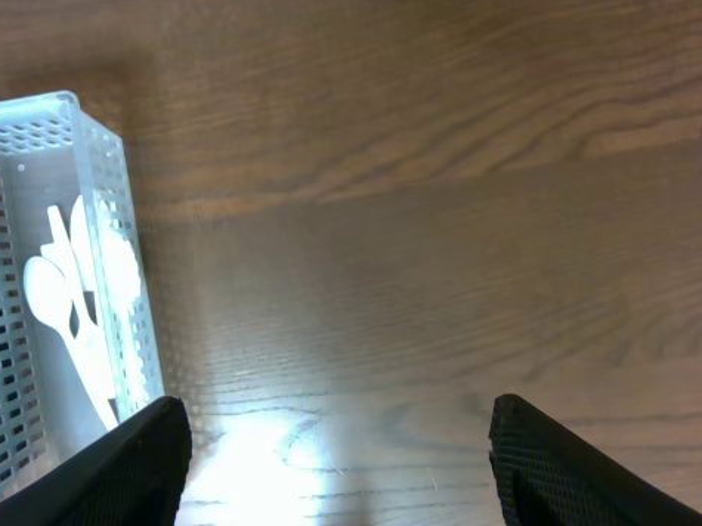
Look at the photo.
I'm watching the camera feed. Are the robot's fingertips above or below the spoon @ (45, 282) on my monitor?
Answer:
Below.
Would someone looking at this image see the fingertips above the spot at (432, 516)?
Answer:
Yes.
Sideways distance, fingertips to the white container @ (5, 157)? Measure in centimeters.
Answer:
27.3cm left.
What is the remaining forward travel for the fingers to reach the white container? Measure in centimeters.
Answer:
32.0cm.
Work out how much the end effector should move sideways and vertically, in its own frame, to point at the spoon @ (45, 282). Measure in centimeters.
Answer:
24.2cm left, 11.4cm down.
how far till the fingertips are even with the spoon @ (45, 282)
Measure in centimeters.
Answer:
28.2cm.
